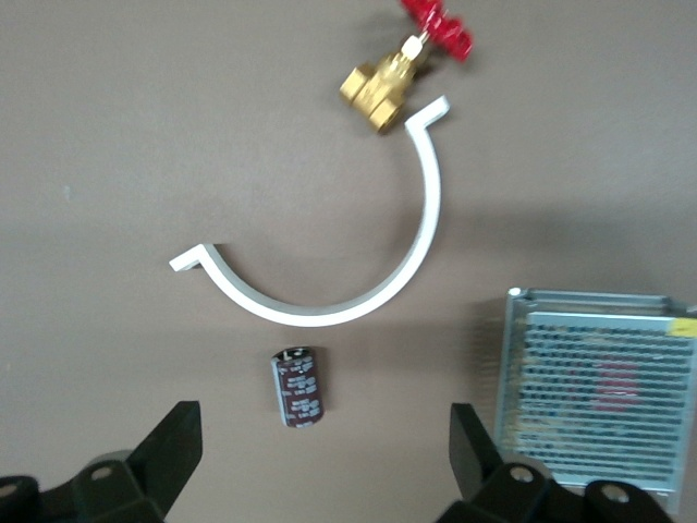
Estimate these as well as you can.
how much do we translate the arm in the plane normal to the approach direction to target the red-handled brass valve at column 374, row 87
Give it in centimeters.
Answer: right: 2.3, up: 15.8
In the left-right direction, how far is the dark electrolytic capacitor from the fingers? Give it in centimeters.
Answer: left: 2.7
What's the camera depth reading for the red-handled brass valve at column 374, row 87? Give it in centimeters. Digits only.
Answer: 24.4
